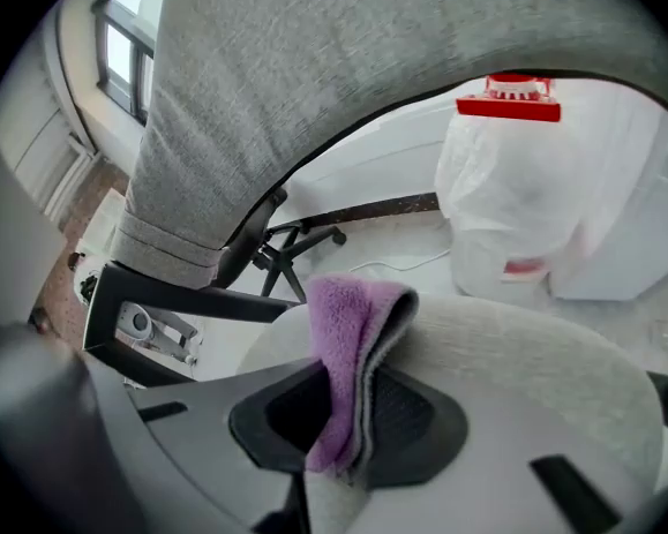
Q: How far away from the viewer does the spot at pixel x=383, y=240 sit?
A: 80.3 centimetres.
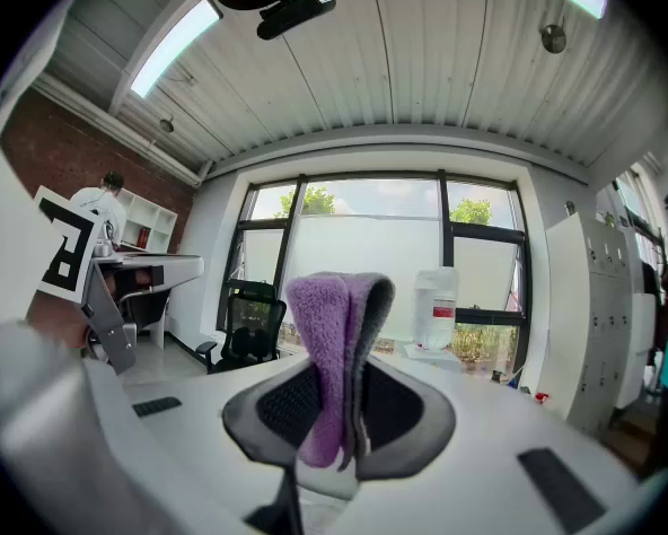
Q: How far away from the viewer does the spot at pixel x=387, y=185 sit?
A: 176.9 centimetres.
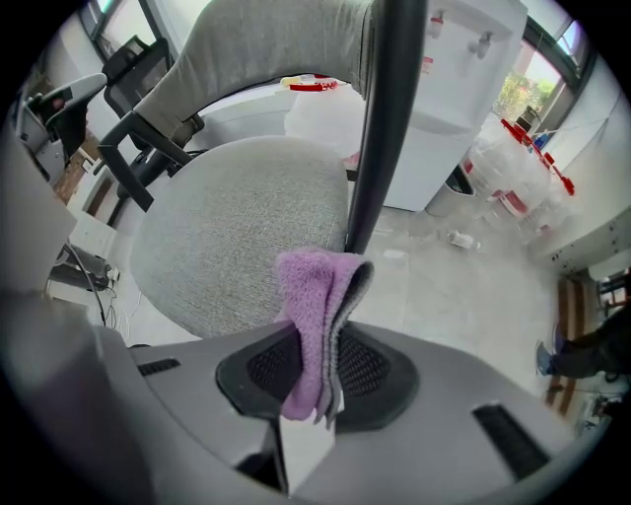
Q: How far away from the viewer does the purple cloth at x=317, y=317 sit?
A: 9.1 centimetres.
